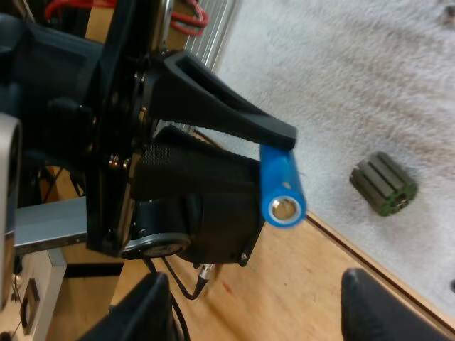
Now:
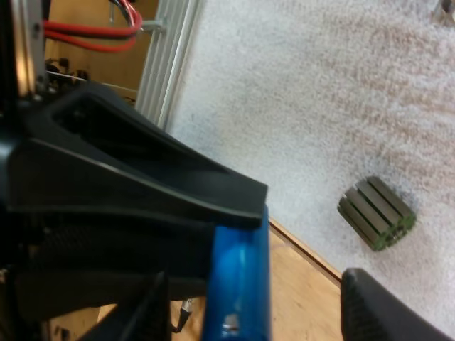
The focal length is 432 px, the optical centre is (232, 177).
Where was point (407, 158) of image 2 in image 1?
[413, 138]
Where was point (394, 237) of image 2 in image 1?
[398, 205]
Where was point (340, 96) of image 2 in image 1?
[356, 88]
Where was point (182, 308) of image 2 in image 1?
[199, 276]
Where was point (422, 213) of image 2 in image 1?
[423, 185]
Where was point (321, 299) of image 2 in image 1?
[330, 264]
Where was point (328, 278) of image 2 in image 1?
[336, 245]
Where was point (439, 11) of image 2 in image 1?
[445, 16]
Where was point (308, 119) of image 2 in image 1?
[327, 107]
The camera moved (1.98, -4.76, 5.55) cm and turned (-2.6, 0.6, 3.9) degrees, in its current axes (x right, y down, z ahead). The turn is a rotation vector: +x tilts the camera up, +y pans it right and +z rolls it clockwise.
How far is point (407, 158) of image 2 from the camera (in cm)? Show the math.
Same point in image 1: (413, 138)
Lens distortion: small
With the camera's turn undone = (413, 138) rotated by (2.6, -0.6, -3.9) degrees = (405, 106)
Disparity in y = 106 - 158 = -52 px
Pixels from centre = 106 - 177 = -71 px
Depth = (focal length * move down - pixels from centre * move ahead) / disparity = (432 * (-4.76) - (-71) * 5.55) / (-52) = (-2056.32 - (-394.05)) / (-52) = -1662.27 / (-52) = 32.0 cm
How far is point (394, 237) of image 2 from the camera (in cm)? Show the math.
Same point in image 1: (398, 205)
Lens distortion: small
With the camera's turn undone = (398, 205) rotated by (2.6, -0.6, -3.9) degrees = (393, 174)
Disparity in y = 174 - 237 = -63 px
Pixels from centre = 174 - 177 = -3 px
Depth = (focal length * move down - pixels from centre * move ahead) / disparity = (432 * (-4.76) - (-3) * 5.55) / (-63) = (-2056.32 - (-16.65)) / (-63) = -2039.67 / (-63) = 32.4 cm
